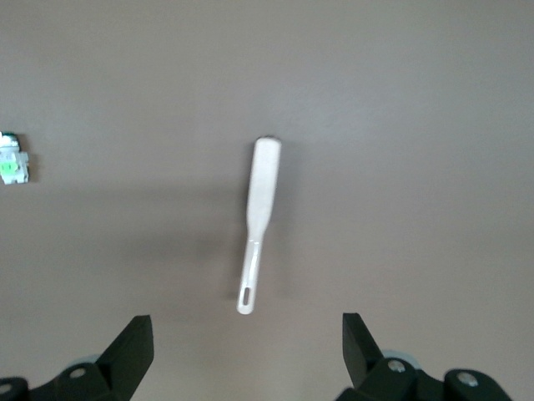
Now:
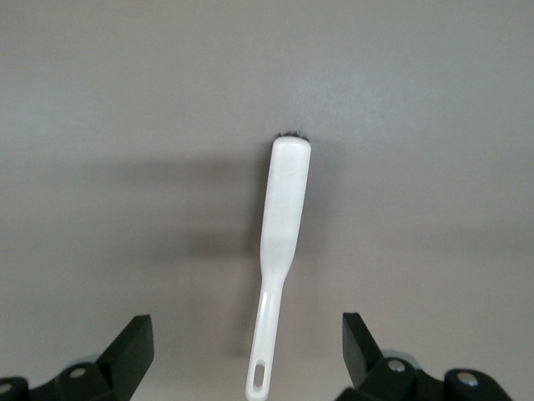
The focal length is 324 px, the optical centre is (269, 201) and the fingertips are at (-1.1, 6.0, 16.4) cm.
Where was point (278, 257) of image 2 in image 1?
[259, 216]
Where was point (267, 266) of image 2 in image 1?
[252, 222]
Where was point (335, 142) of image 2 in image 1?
[298, 143]
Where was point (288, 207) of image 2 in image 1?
[266, 183]
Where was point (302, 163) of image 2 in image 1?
[275, 155]
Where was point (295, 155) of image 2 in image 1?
[271, 150]
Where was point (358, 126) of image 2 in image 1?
[313, 132]
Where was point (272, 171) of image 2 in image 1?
[254, 160]
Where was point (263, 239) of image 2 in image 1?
[249, 204]
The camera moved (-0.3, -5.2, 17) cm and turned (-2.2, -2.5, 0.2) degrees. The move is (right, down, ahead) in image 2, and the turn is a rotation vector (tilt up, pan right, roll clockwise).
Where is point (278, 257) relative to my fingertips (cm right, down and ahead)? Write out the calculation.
In image 1: (259, 216)
Lens distortion: small
With the camera's turn undone = (259, 216) rotated by (2.2, 2.5, -0.2) degrees = (273, 204)
Disparity in y = 204 − 257 = -53 px
Pixels from centre = 204 − 201 = 3 px
Depth = (focal length × move down − pixels from centre × move ahead) ÷ disparity = (324 × (-5.2) − 3 × 17) ÷ (-53) = (-1684.8 − 51) ÷ (-53) = -1735.8 ÷ (-53) = 32.8 cm
Right of the camera = (x − centre x) × depth ÷ focal length = (278 − 269) × 32.8 ÷ 324 = 0.9 cm
Down from the camera = (y − centre y) × depth ÷ focal length = (257 − 201) × 32.8 ÷ 324 = 5.7 cm
Offset = (right, down, depth) − fingertips = (0.9, 5.7, 32.8) − (-1.1, 6.0, 16.4) = (2.0, -0.3, 16.4) cm
If I closed now, would that point be between the fingertips? no
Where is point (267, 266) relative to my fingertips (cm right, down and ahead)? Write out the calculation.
In image 1: (252, 222)
Lens distortion: small
With the camera's turn undone = (252, 222) rotated by (2.2, 2.5, -0.2) degrees = (266, 210)
Disparity in y = 210 − 266 = -56 px
Pixels from centre = 210 − 201 = 9 px
Depth = (focal length × move down − pixels from centre × move ahead) ÷ disparity = (324 × (-5.2) − 9 × 17) ÷ (-56) = (-1684.8 − 153) ÷ (-56) = -1837.8 ÷ (-56) = 32.8 cm
Right of the camera = (x − centre x) × depth ÷ focal length = (267 − 269) × 32.8 ÷ 324 = -0.2 cm
Down from the camera = (y − centre y) × depth ÷ focal length = (266 − 201) × 32.8 ÷ 324 = 6.6 cm
Offset = (right, down, depth) − fingertips = (-0.2, 6.6, 32.8) − (-1.1, 6.0, 16.4) = (0.9, 0.6, 16.4) cm
If I closed now, would that point be between the fingertips? no
